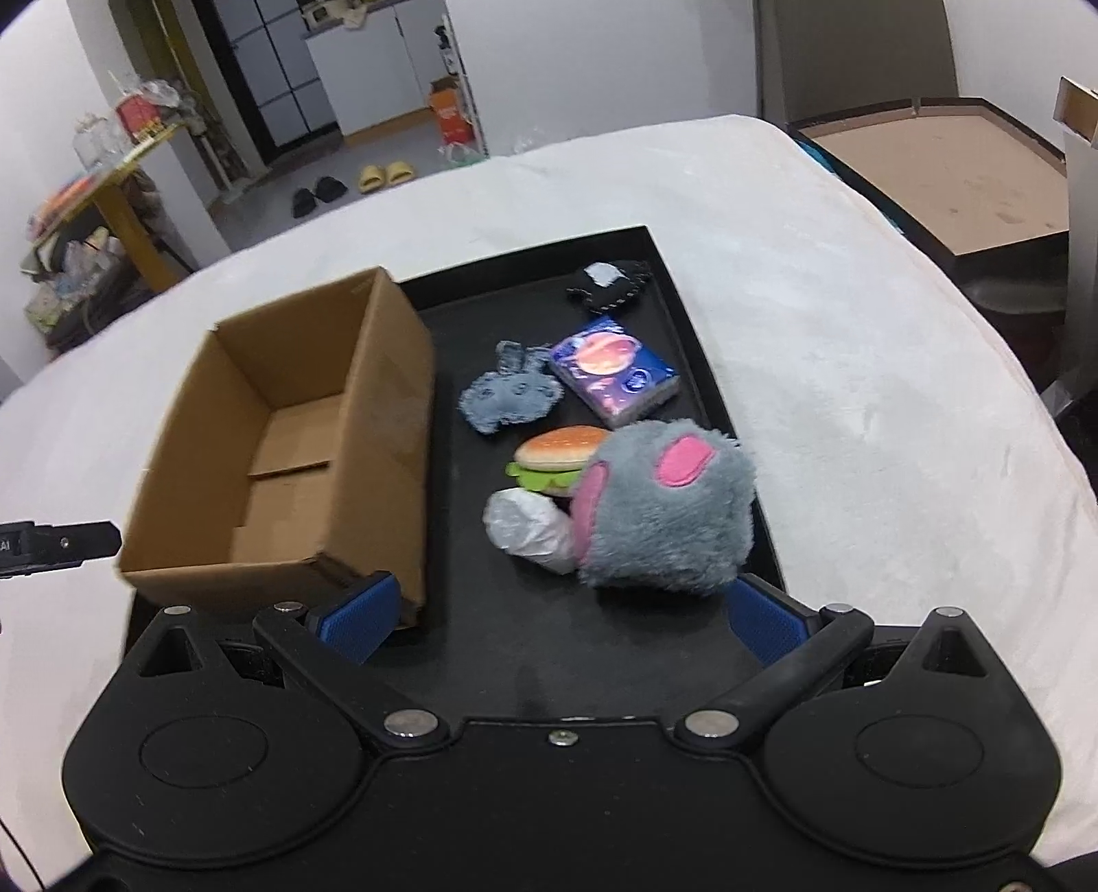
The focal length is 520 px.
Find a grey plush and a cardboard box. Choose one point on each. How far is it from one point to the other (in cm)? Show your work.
Grey plush: at (653, 534), depth ≈ 17.9 cm
Cardboard box: at (287, 472), depth ≈ 30.8 cm
Gap across the image ≈ 21.6 cm
Depth gap = 30.8 - 17.9 = 12.9 cm
Total distance = sqrt(gap across the image^2 + depth gap^2) = sqrt(21.6^2 + 12.9^2) = 25.2 cm
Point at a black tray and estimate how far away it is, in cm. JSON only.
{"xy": [508, 639], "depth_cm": 23.5}
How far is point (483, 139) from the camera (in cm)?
129.5
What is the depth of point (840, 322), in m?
0.31
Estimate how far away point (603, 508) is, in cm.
19.1
